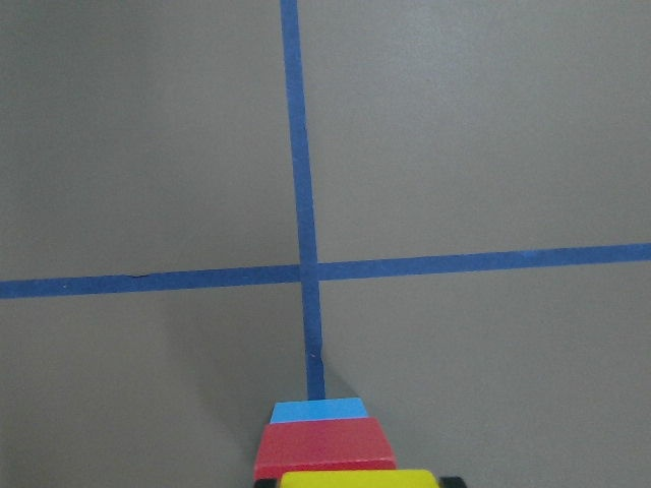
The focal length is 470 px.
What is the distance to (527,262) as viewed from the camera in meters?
0.271

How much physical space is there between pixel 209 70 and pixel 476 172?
0.543 feet

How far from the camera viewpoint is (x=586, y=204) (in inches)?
10.77

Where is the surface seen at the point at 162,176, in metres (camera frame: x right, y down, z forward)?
(-0.093, -0.040, 0.269)

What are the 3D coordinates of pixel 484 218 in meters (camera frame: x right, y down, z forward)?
(0.092, -0.016, 0.272)

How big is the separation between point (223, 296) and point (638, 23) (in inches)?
11.54

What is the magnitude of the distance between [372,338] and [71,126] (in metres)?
0.210

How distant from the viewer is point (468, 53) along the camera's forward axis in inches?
10.89

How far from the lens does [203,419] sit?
0.263 metres

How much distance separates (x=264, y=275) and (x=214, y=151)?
3.01 inches

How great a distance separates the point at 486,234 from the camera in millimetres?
272

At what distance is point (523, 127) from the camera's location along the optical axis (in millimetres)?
275

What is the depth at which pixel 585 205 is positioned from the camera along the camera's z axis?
0.898ft

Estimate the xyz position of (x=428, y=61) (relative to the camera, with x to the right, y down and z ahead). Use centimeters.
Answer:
(6.0, -10.8, 27.6)

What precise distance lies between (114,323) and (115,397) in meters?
0.041

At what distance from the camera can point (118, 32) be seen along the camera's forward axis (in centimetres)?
27.3

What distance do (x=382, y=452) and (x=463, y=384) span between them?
0.103m

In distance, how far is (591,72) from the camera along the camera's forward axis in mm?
278
